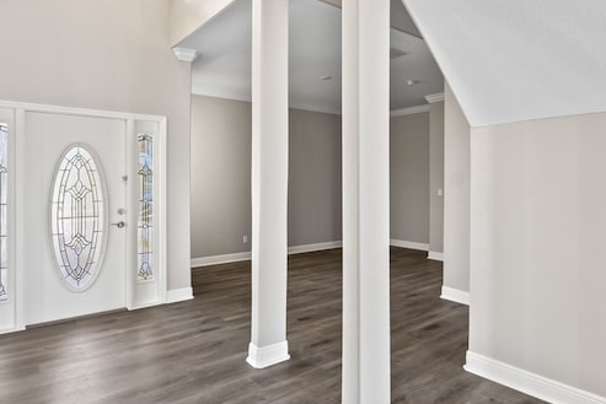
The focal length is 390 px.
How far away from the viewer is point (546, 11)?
1.93 metres

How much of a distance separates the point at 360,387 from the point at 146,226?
306cm

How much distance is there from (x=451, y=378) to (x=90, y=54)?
4.19 metres

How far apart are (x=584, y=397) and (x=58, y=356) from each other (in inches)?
138

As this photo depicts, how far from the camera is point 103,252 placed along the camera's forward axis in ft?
13.0

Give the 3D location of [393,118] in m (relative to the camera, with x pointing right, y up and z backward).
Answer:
(1.92, 1.78, -8.36)

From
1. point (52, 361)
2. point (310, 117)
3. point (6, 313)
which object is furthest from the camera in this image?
point (310, 117)

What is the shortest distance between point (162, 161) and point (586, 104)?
371 cm

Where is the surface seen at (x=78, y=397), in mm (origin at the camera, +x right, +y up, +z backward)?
(-1376, -1191, -2421)

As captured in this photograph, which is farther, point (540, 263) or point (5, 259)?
point (5, 259)

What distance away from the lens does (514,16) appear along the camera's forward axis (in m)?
2.05

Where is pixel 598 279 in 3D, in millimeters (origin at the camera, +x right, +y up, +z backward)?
(1639, -428, -2245)

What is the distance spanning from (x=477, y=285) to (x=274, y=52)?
2.20 metres

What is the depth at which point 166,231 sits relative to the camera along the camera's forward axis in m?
4.31

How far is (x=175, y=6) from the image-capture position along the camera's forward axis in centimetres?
417

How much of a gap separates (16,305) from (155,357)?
1.54 meters

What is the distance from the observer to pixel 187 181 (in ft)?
14.6

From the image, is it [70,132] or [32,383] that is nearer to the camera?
[32,383]

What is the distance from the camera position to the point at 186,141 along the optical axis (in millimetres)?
4430

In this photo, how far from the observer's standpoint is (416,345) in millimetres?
3232

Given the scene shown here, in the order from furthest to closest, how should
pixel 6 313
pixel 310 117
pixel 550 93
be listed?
pixel 310 117 → pixel 6 313 → pixel 550 93

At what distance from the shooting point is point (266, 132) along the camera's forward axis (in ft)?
9.40

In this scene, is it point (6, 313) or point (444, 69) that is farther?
point (6, 313)
